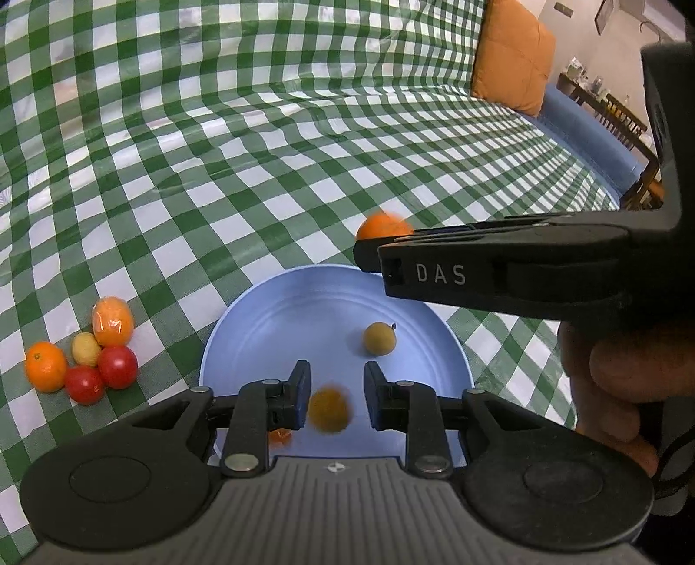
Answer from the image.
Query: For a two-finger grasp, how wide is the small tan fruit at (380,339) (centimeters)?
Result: Roughly 2.7 centimeters.
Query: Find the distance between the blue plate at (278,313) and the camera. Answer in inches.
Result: Roughly 9.8 inches from the viewpoint.
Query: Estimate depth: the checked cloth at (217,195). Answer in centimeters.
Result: 30.8 centimeters or so.
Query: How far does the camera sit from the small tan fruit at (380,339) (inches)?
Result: 9.5 inches or so.
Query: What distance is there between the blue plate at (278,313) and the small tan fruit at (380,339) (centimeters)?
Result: Just about 8.1 centimeters.
